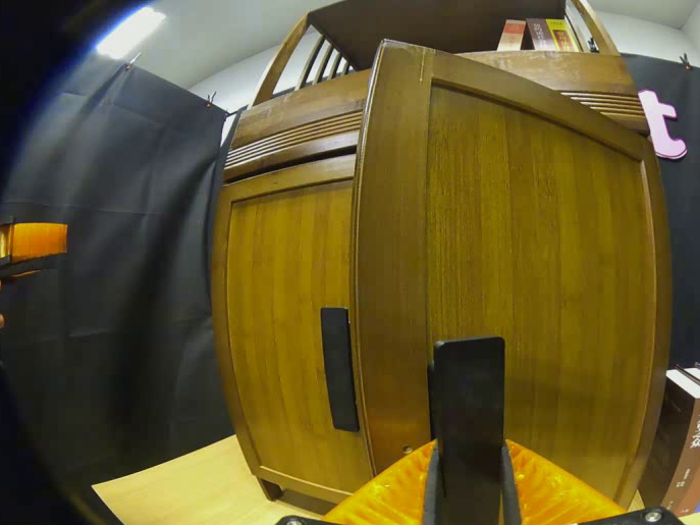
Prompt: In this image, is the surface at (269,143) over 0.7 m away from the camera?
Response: no

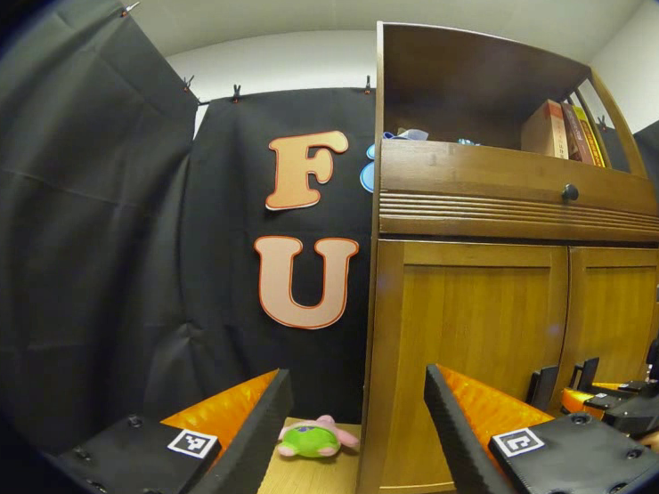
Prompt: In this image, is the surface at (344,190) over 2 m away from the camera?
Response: no

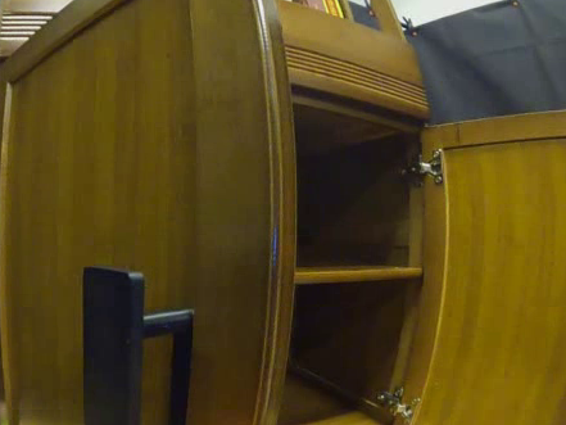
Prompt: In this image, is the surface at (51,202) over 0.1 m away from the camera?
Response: yes

